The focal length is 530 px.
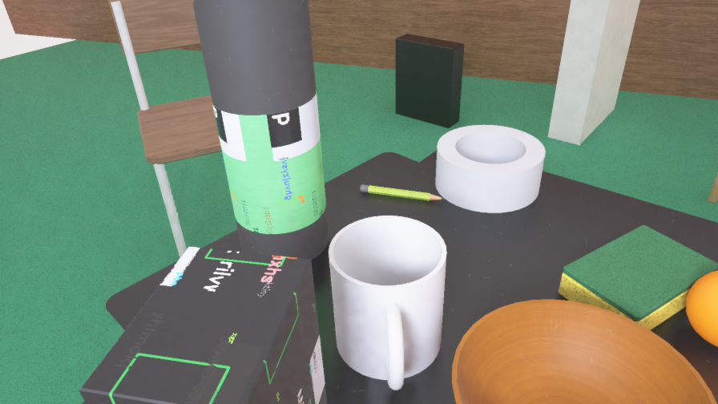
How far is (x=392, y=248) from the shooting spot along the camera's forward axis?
1.390 ft

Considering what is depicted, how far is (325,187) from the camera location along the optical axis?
0.62 m

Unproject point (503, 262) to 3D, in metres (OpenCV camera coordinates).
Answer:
(0.135, 0.056, 0.495)

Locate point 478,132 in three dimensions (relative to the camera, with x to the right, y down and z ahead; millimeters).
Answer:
(139, -80, 618)

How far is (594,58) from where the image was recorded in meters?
2.27

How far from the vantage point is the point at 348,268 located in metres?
0.42

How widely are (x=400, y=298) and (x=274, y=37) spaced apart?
0.21 metres

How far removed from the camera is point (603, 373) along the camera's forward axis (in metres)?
0.37

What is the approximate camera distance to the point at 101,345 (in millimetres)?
1562

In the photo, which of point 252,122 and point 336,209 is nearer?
point 252,122

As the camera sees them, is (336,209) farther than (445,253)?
Yes

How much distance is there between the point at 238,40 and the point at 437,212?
28.2 cm

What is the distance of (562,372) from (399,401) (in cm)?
11.7

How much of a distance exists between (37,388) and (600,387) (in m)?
1.54

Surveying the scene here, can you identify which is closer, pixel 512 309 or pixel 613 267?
pixel 512 309

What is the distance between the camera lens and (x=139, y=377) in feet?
0.69

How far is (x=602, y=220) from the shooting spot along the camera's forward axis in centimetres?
54.5
